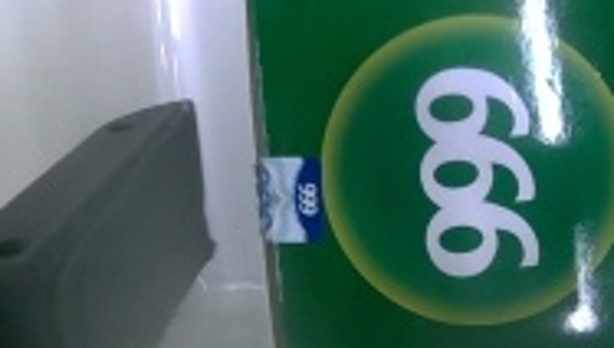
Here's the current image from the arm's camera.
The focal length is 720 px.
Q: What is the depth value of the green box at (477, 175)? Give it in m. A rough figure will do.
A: 0.12
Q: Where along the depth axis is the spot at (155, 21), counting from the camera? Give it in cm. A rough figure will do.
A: 21
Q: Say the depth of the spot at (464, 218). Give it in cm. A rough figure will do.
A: 12
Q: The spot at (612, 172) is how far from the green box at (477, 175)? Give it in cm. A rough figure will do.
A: 2
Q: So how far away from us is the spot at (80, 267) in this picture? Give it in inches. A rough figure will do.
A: 3
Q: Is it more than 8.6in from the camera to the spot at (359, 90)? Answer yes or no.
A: no
